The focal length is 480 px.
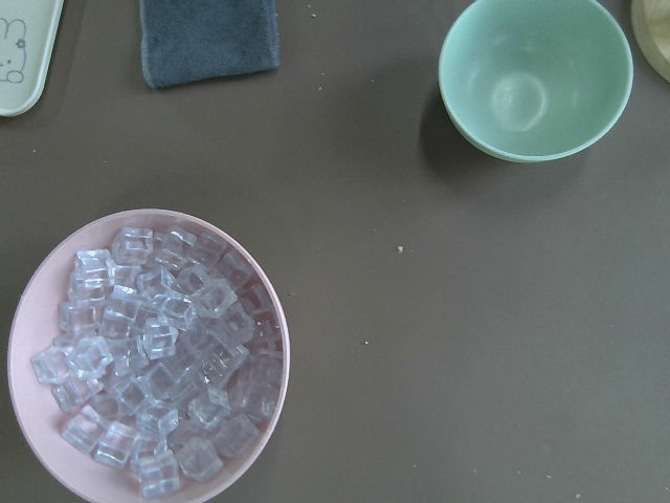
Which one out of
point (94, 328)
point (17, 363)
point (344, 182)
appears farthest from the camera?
point (344, 182)

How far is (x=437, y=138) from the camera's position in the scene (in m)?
0.41

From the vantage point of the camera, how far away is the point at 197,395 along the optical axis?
0.36 metres

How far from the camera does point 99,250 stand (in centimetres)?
36.0

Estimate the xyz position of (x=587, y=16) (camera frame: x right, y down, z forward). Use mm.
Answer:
(184, -171, 353)

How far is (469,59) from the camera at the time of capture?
0.38 m

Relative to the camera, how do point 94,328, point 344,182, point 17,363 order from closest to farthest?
1. point 17,363
2. point 94,328
3. point 344,182

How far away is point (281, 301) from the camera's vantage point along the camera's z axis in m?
0.41

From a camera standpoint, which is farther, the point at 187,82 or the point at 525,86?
the point at 187,82

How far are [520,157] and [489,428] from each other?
209 millimetres

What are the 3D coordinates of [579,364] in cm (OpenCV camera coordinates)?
(18.9, 8.9, 37.7)

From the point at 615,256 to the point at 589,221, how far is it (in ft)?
0.11

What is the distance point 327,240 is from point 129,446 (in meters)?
0.22

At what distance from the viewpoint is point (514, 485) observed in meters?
0.37

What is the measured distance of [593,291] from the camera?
38.0cm

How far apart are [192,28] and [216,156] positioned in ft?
0.39

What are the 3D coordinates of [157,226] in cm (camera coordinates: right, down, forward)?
(-13.0, -1.7, 35.3)

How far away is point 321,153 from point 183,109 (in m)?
0.14

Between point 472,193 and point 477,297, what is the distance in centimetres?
8.5

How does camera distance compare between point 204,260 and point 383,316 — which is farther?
point 383,316

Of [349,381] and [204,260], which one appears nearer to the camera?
[204,260]

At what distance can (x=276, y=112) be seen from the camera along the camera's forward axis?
43.0 cm

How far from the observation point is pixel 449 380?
0.39 metres
